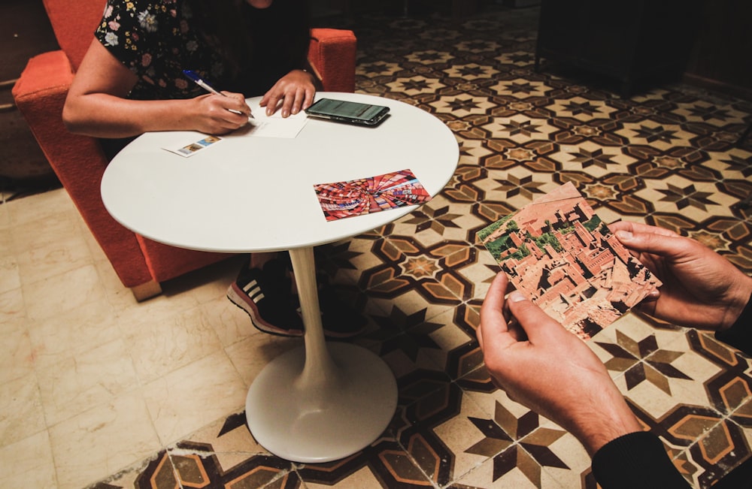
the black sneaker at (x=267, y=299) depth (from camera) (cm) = 118.8
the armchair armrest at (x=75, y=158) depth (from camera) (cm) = 123.6
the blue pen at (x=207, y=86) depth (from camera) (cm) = 104.3
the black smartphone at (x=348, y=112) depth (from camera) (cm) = 107.7
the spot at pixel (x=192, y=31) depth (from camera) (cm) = 116.3
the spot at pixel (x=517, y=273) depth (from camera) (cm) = 77.5
